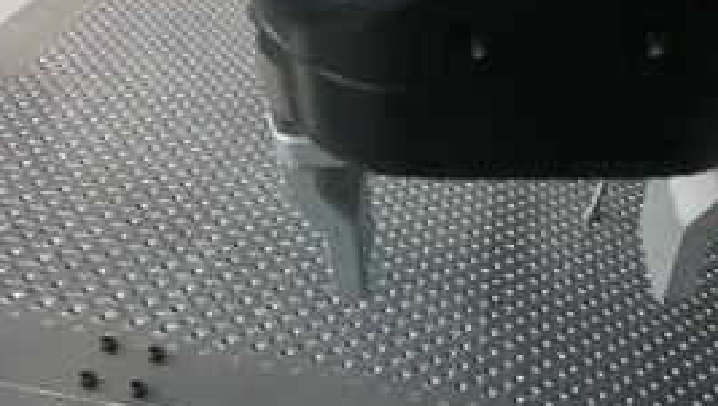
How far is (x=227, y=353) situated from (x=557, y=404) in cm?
22.5

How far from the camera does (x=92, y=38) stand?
85.9 cm

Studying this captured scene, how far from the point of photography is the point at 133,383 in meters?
0.51

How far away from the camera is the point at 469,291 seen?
62.7 centimetres

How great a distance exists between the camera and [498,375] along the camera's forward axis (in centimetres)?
55.7

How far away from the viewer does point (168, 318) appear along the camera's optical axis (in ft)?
1.84

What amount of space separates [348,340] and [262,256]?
0.10 metres

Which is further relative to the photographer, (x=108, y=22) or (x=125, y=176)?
(x=108, y=22)

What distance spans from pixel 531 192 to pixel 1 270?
0.44 metres

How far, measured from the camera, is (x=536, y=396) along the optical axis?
1.792 ft

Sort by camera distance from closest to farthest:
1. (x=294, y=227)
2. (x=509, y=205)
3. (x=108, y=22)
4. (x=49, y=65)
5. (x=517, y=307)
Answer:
(x=517, y=307), (x=294, y=227), (x=509, y=205), (x=49, y=65), (x=108, y=22)

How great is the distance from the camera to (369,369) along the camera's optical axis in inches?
21.58

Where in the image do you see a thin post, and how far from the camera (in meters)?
(595,197), 0.728 meters

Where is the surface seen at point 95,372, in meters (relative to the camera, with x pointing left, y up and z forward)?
(0.160, -0.104, 0.517)

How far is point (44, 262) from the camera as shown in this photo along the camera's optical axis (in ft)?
1.94

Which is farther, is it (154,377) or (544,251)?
(544,251)

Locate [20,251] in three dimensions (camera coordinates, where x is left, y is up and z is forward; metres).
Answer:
(0.233, -0.034, 0.595)

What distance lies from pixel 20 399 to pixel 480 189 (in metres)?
0.41
